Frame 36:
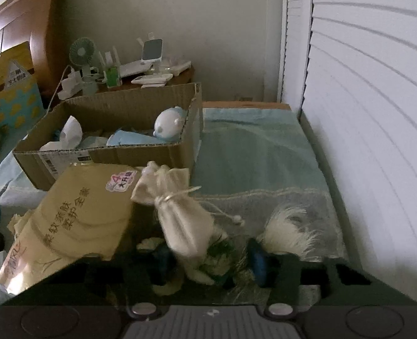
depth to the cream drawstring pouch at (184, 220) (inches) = 4.8
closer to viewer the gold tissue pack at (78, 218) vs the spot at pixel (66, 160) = gold tissue pack at (78, 218)
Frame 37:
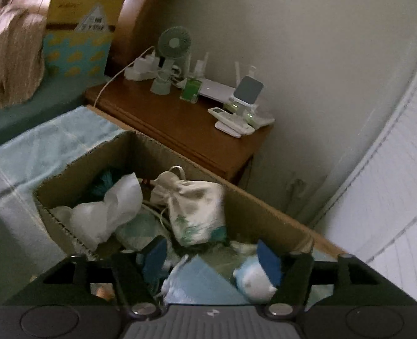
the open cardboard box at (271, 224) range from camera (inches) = 8.5
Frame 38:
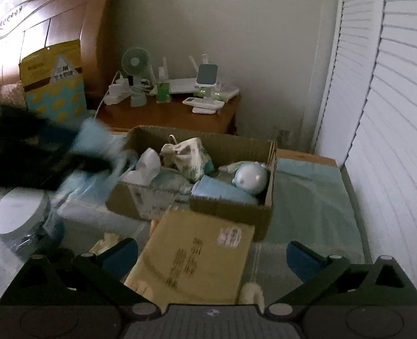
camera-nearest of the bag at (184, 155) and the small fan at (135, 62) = bag
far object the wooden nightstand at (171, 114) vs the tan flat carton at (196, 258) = wooden nightstand
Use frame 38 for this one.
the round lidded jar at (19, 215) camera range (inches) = 8.4
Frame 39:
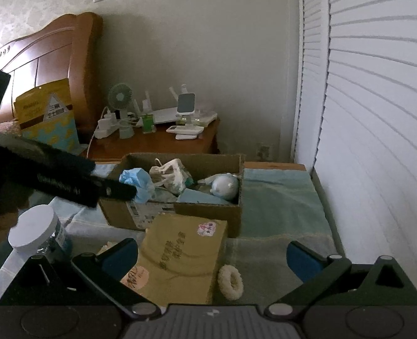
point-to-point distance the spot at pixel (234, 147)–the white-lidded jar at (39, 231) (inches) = 35.7
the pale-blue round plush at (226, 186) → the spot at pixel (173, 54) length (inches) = 30.2
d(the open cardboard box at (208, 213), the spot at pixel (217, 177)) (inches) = 3.5
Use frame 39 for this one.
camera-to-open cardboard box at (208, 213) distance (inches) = 11.8
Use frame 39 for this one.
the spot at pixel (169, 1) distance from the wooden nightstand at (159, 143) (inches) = 24.3
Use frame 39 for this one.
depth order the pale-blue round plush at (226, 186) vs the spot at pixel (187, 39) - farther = spot at pixel (187, 39)
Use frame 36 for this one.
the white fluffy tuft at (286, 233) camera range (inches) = 5.9
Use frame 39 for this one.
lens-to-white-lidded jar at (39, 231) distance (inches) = 10.3
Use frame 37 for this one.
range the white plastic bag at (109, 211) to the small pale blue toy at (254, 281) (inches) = 5.5
